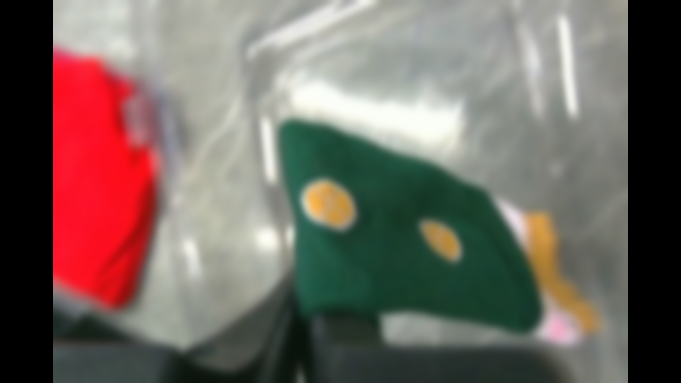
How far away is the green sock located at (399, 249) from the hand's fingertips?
36 millimeters
